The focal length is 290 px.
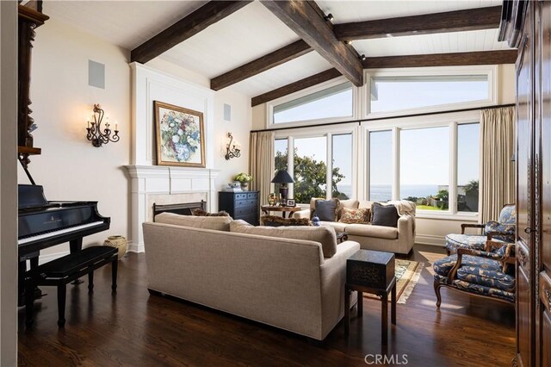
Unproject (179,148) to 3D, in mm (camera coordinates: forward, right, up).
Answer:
(5602, -1830, 665)

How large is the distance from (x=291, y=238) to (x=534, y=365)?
1.44 meters

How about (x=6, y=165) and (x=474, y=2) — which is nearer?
(x=6, y=165)

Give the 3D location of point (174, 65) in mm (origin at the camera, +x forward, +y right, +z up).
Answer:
(5586, -1924, 2235)

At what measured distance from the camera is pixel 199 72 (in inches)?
239

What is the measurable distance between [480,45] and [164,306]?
604cm

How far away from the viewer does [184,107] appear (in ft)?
18.8

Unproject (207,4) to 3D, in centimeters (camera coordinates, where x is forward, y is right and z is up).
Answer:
(404, -93, 246)

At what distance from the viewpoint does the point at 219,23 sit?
4.61 m

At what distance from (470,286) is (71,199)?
16.3ft

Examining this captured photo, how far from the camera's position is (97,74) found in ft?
14.6

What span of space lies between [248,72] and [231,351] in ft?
17.0

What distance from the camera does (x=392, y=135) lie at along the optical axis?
603 cm

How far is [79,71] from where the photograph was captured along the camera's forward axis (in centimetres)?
424

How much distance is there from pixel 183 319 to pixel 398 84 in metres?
5.77

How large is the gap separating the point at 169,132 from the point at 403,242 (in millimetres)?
4475

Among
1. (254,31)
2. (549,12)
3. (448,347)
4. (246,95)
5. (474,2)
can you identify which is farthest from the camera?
(246,95)

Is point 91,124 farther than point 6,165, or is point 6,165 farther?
point 91,124

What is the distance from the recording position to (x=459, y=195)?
17.9 ft

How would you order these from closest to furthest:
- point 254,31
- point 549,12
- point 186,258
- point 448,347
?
point 549,12 < point 448,347 < point 186,258 < point 254,31

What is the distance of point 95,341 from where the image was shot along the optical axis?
219 cm

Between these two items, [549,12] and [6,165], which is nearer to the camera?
[6,165]

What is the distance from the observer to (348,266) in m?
2.35
